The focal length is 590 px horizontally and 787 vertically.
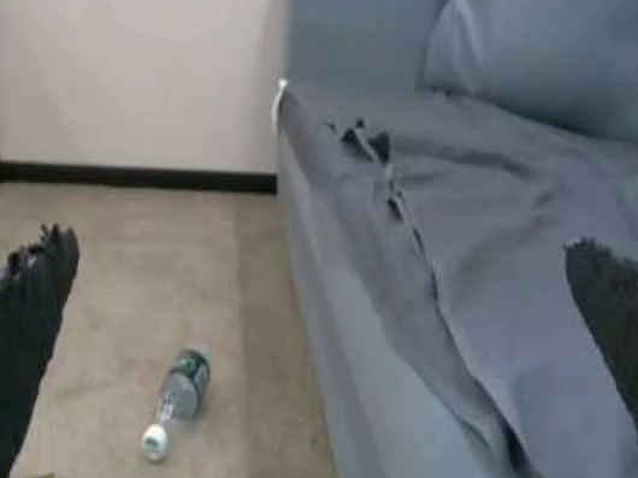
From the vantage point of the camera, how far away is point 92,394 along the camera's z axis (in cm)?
89.6

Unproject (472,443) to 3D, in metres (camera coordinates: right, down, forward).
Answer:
(0.090, 0.091, 0.352)

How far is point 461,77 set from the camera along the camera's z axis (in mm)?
1390

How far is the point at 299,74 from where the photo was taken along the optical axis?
156.6 cm

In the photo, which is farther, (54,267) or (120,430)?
(120,430)

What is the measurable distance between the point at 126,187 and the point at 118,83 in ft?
0.75

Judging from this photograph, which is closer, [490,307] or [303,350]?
[490,307]

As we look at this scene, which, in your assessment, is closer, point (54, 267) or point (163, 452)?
point (54, 267)

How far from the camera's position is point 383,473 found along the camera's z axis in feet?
1.59

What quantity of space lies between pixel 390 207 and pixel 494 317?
229 millimetres

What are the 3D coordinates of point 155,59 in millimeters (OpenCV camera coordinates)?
(-469, -385, 1649)

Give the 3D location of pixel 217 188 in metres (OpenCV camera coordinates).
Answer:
(-0.311, -0.114, 1.762)

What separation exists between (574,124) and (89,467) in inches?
37.88

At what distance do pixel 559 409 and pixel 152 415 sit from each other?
67.5cm

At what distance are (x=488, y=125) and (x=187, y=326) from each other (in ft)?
2.01

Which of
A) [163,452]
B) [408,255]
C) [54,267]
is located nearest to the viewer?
[54,267]

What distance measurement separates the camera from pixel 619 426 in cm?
33.3

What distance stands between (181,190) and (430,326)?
1377 millimetres

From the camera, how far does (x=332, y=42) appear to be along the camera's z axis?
1560mm

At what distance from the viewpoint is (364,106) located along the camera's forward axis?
1133 mm

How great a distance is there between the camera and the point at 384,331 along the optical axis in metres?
0.49

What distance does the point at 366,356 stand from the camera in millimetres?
538

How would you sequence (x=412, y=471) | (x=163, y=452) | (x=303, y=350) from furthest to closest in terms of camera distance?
(x=303, y=350) → (x=163, y=452) → (x=412, y=471)
